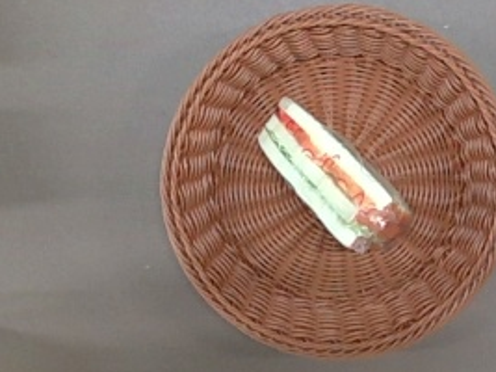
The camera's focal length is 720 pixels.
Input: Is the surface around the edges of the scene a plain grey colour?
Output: Yes, the surface is plain grey.
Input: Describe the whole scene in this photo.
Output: A round, reddish-brown woven container sits on a plain grey surface, seen from above. Inside it lies a single wrapped item that looks like a packaged sandwich, with white, green and red-orange colours.
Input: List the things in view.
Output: A wicker basket, what looks like a wrapped sandwich, and a grey surface.
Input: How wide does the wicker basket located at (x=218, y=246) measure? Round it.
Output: 11 inches
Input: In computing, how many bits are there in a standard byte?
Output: A standard byte has eight bits.
